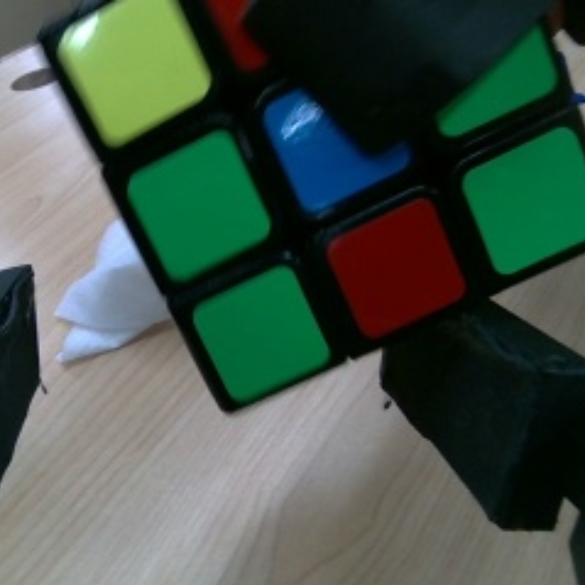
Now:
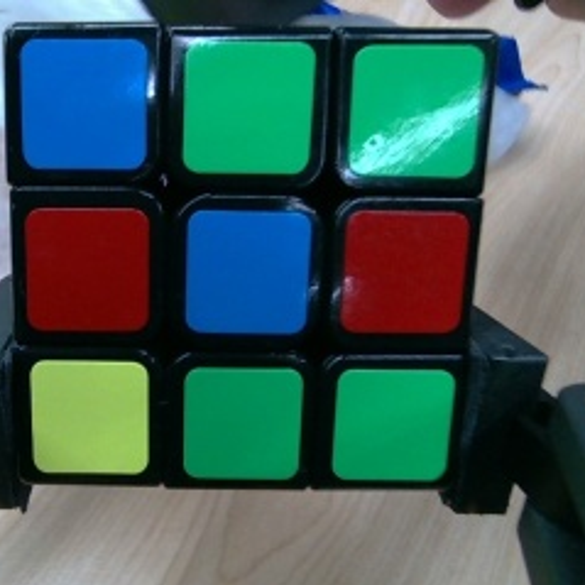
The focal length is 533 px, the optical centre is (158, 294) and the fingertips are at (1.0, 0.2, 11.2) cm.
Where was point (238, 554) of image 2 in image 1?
[287, 566]
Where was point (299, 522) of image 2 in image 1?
[345, 537]
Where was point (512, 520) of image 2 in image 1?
[562, 537]
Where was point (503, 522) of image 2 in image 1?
[551, 539]
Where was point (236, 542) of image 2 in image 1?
[284, 554]
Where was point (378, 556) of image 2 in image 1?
[423, 572]
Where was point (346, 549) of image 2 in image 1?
[392, 563]
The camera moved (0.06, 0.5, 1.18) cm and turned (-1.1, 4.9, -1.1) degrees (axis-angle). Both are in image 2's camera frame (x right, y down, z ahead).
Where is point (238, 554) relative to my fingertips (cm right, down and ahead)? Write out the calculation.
In image 1: (287, 566)
Lens distortion: small
Without the rotation = (287, 566) rotated by (1.1, -4.9, 1.1) degrees = (234, 551)
Shift in x = 234 − 238 = -4 px, too small to triangulate
Estimated depth ≈ 13.4 cm
Right of the camera = (x − centre x) × depth ÷ focal length = (238 − 158) × 13.4 ÷ 533 = 2.0 cm
Down from the camera = (y − centre y) × depth ÷ focal length = (554 − 294) × 13.4 ÷ 533 = 6.5 cm
Offset = (right, down, depth) − fingertips = (2.0, 6.5, 13.4) − (1.0, 0.2, 11.2) = (1.0, 6.3, 2.2) cm
Between the fingers? no
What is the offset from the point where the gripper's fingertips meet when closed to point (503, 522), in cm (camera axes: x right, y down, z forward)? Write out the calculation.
In image 1: (551, 539)
Lens distortion: small
Without the rotation = (551, 539) rotated by (1.1, -4.9, 1.1) degrees = (478, 520)
Shift in x = 478 − 503 = -25 px
Pixels from centre = 478 − 158 = 320 px
Depth = (focal length × move right − pixels from centre × move ahead) ÷ shift = (533 × 0.06 − 320 × 1.18) ÷ (-25) = (31.98 − 377.6) ÷ (-25) = -345.62 ÷ (-25) = 13.8 cm
Right of the camera = (x − centre x) × depth ÷ focal length = (503 − 158) × 13.8 ÷ 533 = 8.9 cm
Down from the camera = (y − centre y) × depth ÷ focal length = (522 − 294) × 13.8 ÷ 533 = 5.9 cm
Offset = (right, down, depth) − fingertips = (8.9, 5.9, 13.8) − (1.0, 0.2, 11.2) = (7.9, 5.7, 2.6) cm
Between the fingers? no
